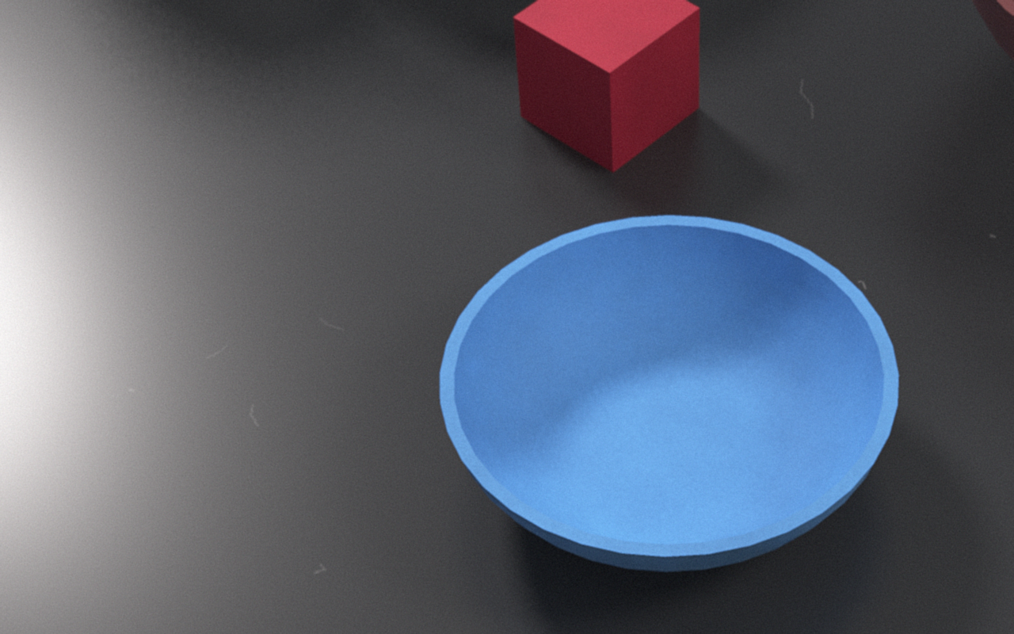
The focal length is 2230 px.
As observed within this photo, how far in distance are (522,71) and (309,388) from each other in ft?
0.338

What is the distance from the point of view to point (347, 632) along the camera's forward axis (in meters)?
0.459

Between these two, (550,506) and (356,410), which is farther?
(356,410)

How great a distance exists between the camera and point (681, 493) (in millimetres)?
474

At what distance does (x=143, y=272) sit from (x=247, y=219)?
0.095 feet

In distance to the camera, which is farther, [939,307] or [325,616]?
[939,307]

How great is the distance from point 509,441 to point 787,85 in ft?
0.465

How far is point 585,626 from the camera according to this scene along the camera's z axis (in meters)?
0.457

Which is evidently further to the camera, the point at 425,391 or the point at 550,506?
the point at 425,391

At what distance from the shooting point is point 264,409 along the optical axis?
1.651 ft

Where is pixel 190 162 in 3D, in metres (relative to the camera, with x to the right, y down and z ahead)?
(-0.080, -0.039, 0.562)

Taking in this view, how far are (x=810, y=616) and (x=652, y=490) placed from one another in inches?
1.73

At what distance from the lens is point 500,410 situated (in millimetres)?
485

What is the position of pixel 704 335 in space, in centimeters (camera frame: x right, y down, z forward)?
(4.5, 0.4, 50.3)

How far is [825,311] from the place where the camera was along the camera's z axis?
19.23 inches

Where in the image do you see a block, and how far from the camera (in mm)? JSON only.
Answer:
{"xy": [608, 72], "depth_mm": 528}

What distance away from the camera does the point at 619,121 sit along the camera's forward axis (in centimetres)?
54.1

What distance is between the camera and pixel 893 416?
457mm
